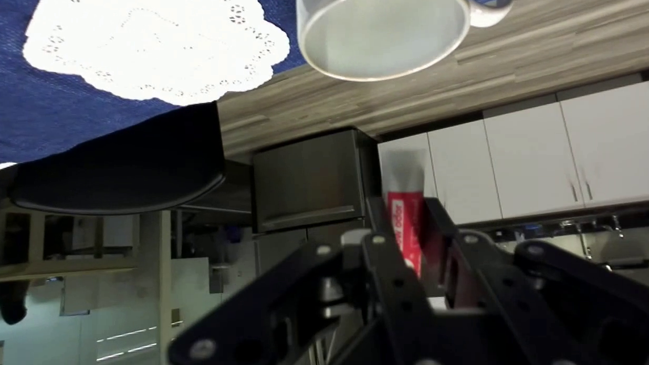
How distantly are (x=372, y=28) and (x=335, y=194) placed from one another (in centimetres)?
268.0

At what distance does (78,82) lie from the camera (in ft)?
1.517

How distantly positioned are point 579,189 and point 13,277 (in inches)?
181.92

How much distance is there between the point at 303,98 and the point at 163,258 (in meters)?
3.240

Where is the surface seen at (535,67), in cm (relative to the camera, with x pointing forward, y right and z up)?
(224.7, 124.5, 67.8)

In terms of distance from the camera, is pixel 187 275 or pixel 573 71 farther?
pixel 187 275

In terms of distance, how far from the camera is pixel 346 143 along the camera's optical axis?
9.610 feet

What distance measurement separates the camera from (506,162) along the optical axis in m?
2.739

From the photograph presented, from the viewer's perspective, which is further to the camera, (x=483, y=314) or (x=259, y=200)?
(x=259, y=200)

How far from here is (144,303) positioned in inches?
177.57

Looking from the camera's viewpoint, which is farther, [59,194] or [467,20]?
[59,194]

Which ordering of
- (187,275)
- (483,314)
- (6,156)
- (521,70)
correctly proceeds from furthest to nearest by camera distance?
(187,275), (521,70), (6,156), (483,314)

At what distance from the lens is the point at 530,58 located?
2.123 m

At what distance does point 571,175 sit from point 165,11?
283.7cm

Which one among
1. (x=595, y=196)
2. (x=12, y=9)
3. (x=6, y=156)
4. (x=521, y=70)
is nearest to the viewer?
(x=12, y=9)

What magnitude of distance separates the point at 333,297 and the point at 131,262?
185.00 inches

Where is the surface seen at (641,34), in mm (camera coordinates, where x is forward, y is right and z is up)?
(1961, 1638, 766)

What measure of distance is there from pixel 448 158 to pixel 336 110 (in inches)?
38.36

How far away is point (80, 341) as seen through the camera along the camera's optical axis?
4166 mm

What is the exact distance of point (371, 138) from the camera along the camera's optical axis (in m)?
3.183

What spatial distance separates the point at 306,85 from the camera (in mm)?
2219

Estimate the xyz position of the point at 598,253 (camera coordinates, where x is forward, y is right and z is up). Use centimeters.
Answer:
(293.9, 211.5, -54.7)

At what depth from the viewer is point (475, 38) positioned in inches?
73.48
